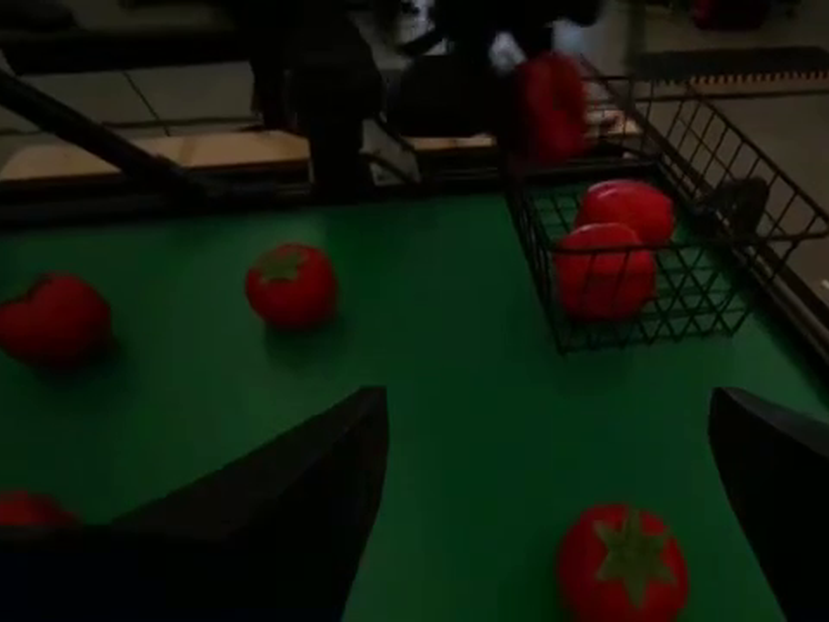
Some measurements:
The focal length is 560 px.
left or right from the jaws to the round red tomato @ column 50, row 327 ... left
the round red tomato @ column 50, row 327 ahead of fingertips along the approach axis ... 259 mm
